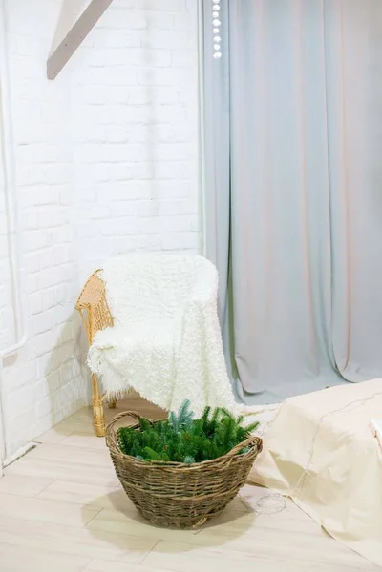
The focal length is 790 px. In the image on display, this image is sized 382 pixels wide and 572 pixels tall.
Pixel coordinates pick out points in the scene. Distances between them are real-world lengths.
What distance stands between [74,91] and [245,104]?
0.77m

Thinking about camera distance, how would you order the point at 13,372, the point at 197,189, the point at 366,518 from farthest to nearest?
1. the point at 197,189
2. the point at 13,372
3. the point at 366,518

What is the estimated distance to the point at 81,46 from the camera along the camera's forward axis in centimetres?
353

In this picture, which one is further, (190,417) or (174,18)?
(174,18)

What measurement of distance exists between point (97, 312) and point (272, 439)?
100 cm

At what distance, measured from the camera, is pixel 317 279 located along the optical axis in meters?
3.72

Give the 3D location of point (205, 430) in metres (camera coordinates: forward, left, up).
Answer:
(2.57, -0.05, -0.47)

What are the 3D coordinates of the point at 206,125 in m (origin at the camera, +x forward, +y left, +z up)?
(3.54, -0.07, 0.72)

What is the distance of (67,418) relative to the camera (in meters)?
3.50

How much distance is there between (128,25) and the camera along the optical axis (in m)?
3.54

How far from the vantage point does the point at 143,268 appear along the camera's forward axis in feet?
11.4

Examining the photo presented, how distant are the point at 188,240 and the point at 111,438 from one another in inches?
56.2

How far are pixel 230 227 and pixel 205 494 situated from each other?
1.57 metres

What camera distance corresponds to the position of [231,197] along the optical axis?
11.8 ft

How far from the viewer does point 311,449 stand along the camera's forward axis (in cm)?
249

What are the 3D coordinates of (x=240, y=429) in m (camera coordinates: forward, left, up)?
(2.49, -0.16, -0.45)

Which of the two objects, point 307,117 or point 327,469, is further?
point 307,117

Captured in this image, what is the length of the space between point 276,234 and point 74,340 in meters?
1.05

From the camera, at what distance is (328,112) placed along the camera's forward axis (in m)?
3.63

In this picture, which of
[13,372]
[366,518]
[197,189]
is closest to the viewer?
[366,518]

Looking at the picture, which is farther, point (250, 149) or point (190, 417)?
point (250, 149)

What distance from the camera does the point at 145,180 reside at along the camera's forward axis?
3650 millimetres

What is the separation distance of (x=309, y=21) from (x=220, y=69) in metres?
0.46
